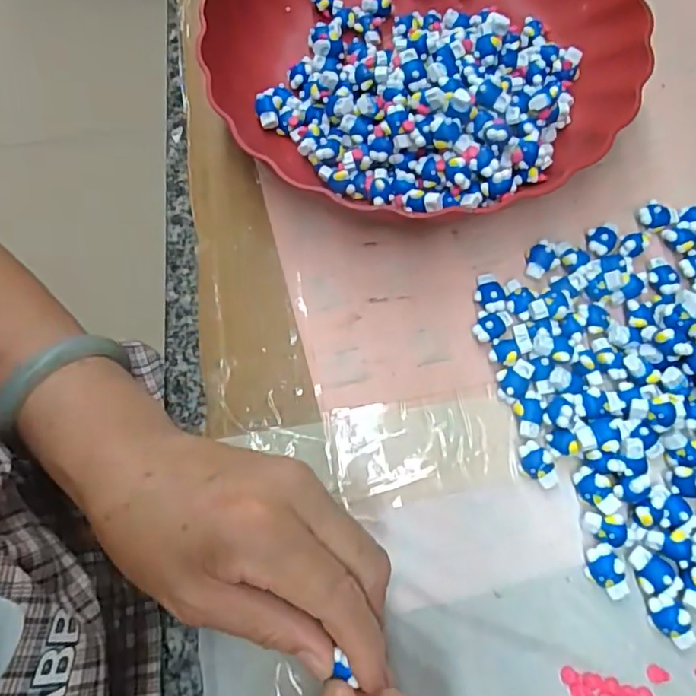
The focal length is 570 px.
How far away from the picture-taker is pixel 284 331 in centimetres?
30.1

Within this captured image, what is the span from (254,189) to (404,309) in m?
0.115

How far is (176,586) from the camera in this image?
217 mm

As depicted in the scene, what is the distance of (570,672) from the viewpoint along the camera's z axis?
0.253 m

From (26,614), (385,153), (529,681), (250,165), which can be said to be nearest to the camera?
(26,614)

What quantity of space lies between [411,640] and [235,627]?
83 millimetres

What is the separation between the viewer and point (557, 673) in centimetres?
25.3

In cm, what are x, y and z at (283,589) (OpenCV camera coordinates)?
(-2.2, 8.1, 20.3)

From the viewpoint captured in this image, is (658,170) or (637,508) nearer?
(637,508)

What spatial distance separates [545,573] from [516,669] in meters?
0.041

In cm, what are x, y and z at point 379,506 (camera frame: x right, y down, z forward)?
(1.5, 7.3, 27.3)

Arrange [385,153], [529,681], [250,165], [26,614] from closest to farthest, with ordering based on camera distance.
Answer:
[26,614], [529,681], [385,153], [250,165]

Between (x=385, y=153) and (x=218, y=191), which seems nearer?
(x=385, y=153)

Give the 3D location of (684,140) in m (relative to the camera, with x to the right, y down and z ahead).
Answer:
(0.203, -0.125, 0.327)

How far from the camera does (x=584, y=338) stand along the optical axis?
0.284 metres

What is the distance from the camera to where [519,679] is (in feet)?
0.831

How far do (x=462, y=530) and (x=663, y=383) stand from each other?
0.119 metres

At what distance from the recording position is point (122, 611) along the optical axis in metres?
0.309

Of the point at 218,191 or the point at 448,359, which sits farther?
the point at 218,191

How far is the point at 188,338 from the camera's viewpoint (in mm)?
312

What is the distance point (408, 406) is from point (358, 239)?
96mm

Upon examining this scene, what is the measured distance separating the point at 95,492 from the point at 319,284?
0.475ft

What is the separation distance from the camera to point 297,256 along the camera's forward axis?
31.2 centimetres
